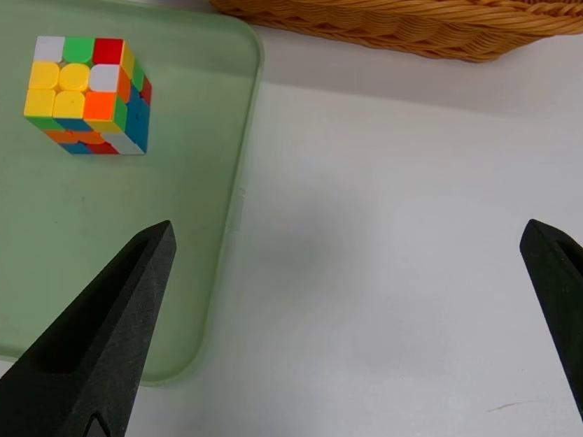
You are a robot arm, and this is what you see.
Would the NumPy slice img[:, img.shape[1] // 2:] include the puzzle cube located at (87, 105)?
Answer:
No
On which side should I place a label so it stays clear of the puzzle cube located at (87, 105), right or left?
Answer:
Right
